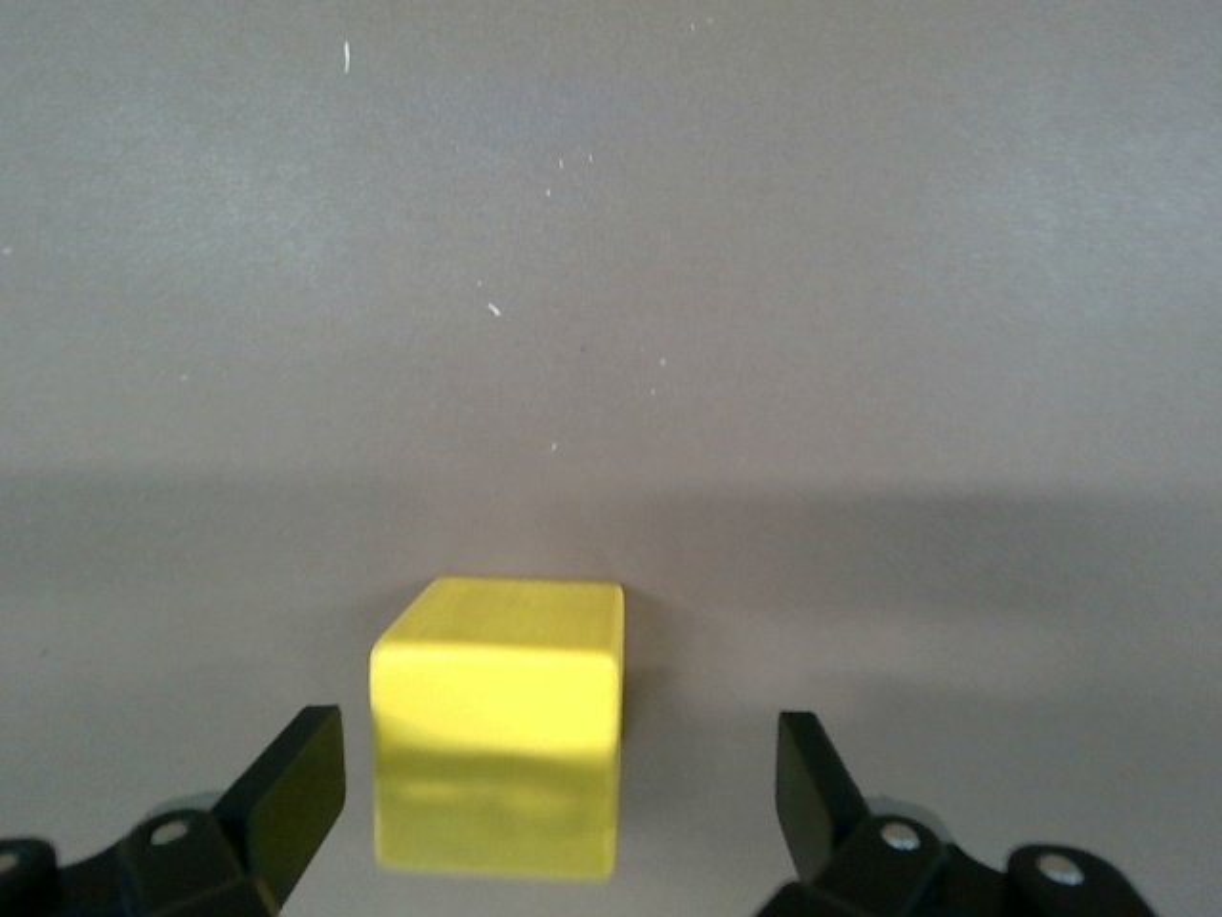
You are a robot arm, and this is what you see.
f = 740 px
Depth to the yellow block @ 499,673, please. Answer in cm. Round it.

14 centimeters or so.

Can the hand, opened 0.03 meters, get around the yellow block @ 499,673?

no

